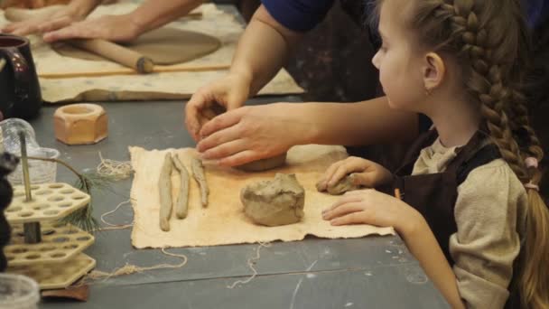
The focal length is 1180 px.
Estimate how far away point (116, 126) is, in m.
2.036
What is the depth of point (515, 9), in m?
1.687
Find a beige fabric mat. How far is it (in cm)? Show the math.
Pixel: (229, 204)
Endpoints: (134, 204), (390, 228)
Apparent span = sqrt((390 - 134)^2 + (228 - 204)^2) = 257 px
Real span: about 36.6 cm
Distance from the camera = focal length * real span / apparent span = 1180 * 36.6 / 257 = 168.0 cm
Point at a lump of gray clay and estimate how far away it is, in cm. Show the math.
Pixel: (274, 201)
Endpoints: (242, 203), (304, 198)
Apparent span = sqrt((304 - 242)^2 + (203 - 198)^2) = 62 px
Real span: about 8.6 cm
Distance from the camera = focal length * real span / apparent span = 1180 * 8.6 / 62 = 163.7 cm
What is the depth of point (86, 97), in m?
2.160
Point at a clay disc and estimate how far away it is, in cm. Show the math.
Pixel: (157, 46)
Endpoints: (54, 50), (220, 42)
Apparent span = sqrt((220 - 54)^2 + (50 - 42)^2) = 166 px
Real span: about 34.6 cm
Distance from the camera = focal length * real span / apparent span = 1180 * 34.6 / 166 = 246.0 cm
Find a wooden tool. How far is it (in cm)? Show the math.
Pixel: (92, 44)
Endpoints: (7, 10), (153, 68)
Apparent span = sqrt((153 - 7)^2 + (68 - 10)^2) = 157 px
Real span: about 31.2 cm
Distance from the camera = focal length * real span / apparent span = 1180 * 31.2 / 157 = 234.5 cm
